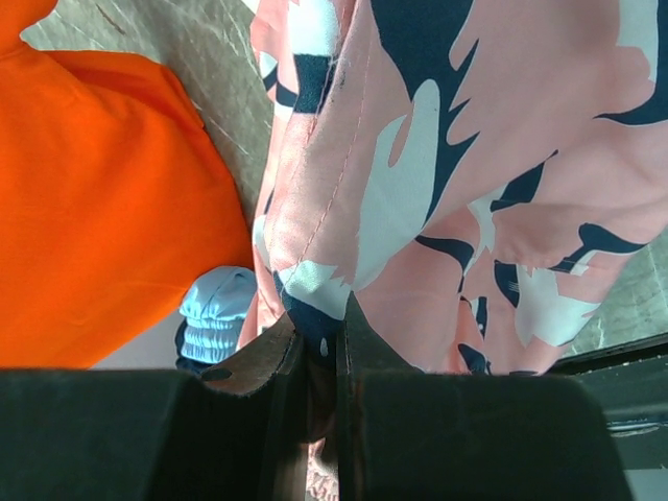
the point at (535,135) z distance from camera - 19.6 centimeters
the point at (517,483) z distance from camera - 2.8 centimeters
the point at (628,229) z distance from camera - 22.9 centimeters
